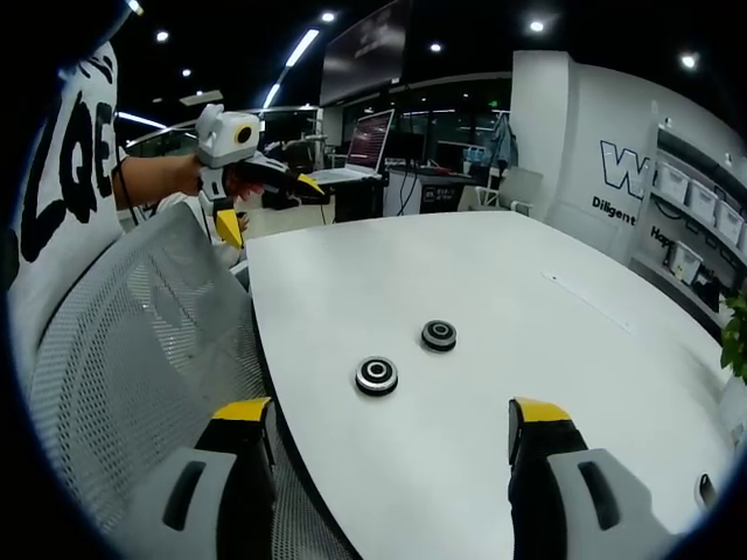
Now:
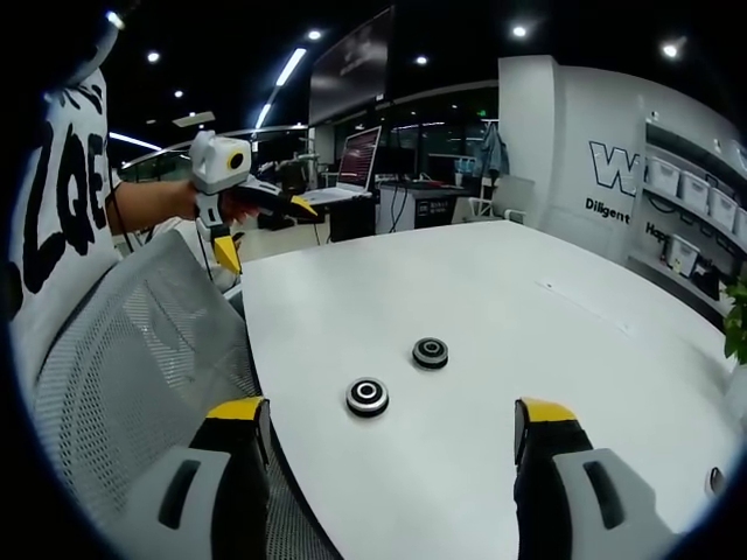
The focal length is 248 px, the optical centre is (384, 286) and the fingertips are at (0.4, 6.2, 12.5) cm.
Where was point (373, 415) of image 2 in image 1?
[382, 394]
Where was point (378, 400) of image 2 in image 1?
[388, 380]
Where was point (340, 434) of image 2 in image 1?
[348, 414]
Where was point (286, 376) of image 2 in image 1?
[293, 355]
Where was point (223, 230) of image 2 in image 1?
[227, 203]
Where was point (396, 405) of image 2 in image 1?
[404, 386]
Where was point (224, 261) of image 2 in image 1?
[228, 237]
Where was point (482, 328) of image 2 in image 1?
[488, 314]
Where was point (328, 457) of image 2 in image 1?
[336, 438]
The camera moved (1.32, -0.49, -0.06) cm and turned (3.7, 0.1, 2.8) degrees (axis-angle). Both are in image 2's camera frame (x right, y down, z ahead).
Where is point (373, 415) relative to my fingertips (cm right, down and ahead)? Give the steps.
In image 1: (382, 394)
Lens distortion: too large to triangulate
Estimated depth ≈ 21.9 cm
Right of the camera ≈ -1.1 cm
Down from the camera ≈ 12.6 cm
Offset = (right, down, depth) - fingertips = (-1.1, 12.6, 21.9) - (0.4, 6.2, 12.5) = (-1.5, 6.4, 9.4) cm
Is that point where the fingertips would close? no
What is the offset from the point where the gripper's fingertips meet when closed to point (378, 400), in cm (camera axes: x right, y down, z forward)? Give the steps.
In image 1: (388, 380)
Lens distortion: small
Without the rotation = (388, 380) rotated by (-3.7, -0.1, -2.8) degrees = (393, 398)
Parallax in x = 393 - 378 = 15 px
Pixels from centre = 393 - 384 = 9 px
Depth = (focal length · move right - pixels from centre · move ahead) / parallax = (248 · 1.32 - 9 · (-0.06)) / 15 = (327.36 - (-0.54)) / 15 = 327.9 / 15 = 21.9 cm
Right of the camera ≈ -0.6 cm
Down from the camera ≈ 10.9 cm
Offset = (right, down, depth) - fingertips = (-0.6, 10.9, 21.9) - (0.4, 6.2, 12.5) = (-1.0, 4.7, 9.4) cm
Is that point where the fingertips would close? no
